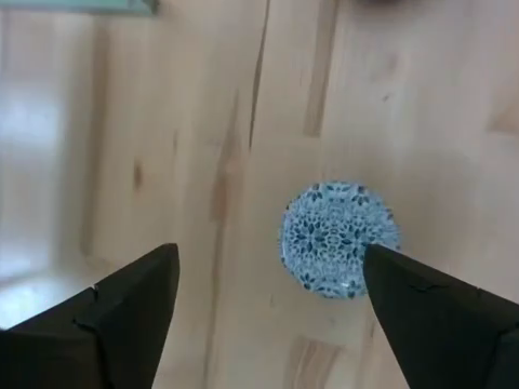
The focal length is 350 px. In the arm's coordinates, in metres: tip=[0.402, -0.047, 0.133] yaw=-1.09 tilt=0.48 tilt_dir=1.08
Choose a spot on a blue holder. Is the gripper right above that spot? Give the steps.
Blue holder: pixel (341, 238)
Spot straight below the gripper: (309, 235)
Offset right in the image ≈ 0.019 m
Offset up in the image ≈ -0.001 m
Image right, in the arm's axes = (cos(yaw), sin(yaw)) = (cos(-1.09), sin(-1.09)) = (0.462, -0.887)
Image up, in the arm's axes = (-sin(yaw), cos(yaw)) = (0.887, 0.462)
Move = offset right × image right + offset up × image up = 0.019 × (0.462, -0.887) + (-0.001) × (0.887, 0.462) = (0.008, -0.017) m
Goal = tip + move = (0.402, -0.047) + (0.008, -0.017) = (0.410, -0.064) m
Distance to move = √(0.008² + (-0.017)²) = 0.019 m
Lined up (within 0.02 m)? 0.019 < 0.02, so yes
